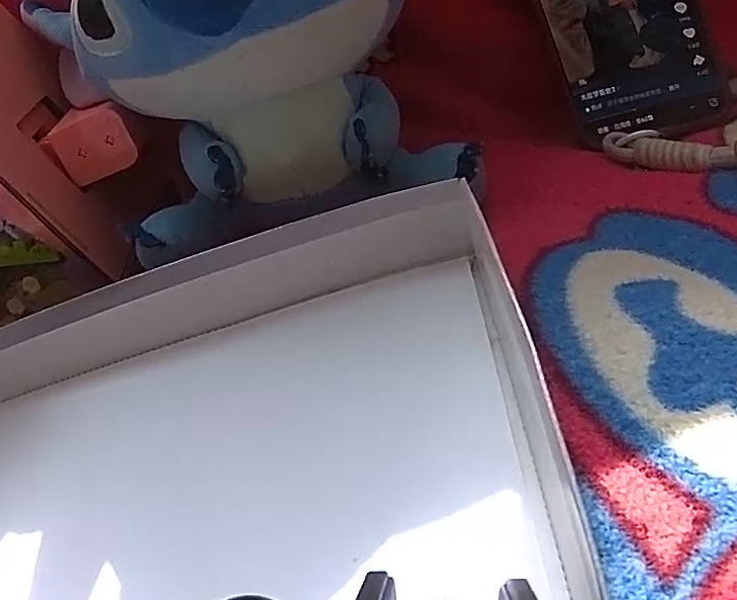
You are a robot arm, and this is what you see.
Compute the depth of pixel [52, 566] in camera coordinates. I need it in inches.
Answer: 8.9
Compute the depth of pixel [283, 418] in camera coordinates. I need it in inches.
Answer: 9.8
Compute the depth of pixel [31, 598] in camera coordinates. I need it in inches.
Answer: 8.5
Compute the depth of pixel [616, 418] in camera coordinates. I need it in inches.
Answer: 8.1
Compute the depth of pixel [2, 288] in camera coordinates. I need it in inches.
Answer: 13.8
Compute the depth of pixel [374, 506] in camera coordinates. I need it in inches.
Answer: 8.2
